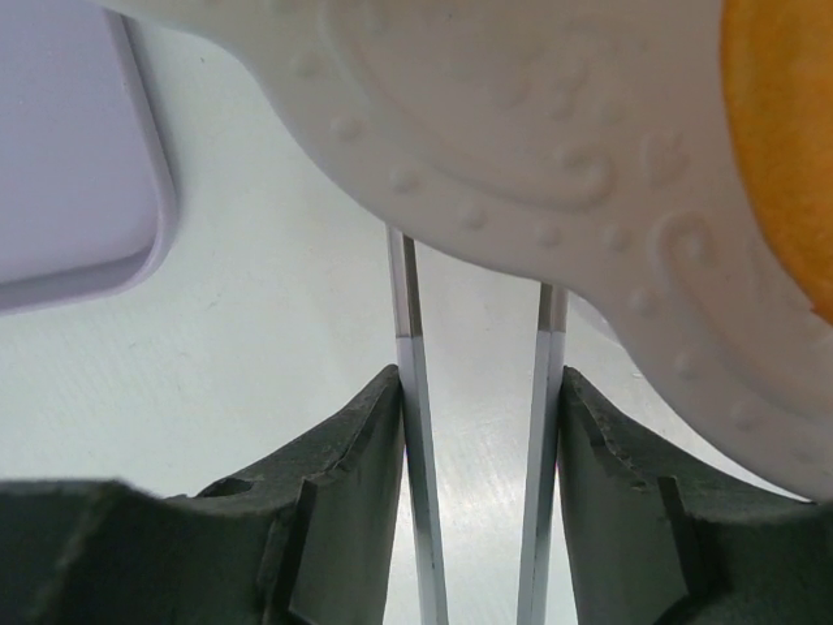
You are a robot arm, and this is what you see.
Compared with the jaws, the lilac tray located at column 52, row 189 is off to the left.
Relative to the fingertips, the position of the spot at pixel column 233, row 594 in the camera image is lower.
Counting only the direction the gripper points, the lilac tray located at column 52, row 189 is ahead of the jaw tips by 8.5 centimetres.
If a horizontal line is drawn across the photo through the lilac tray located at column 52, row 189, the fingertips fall below it.
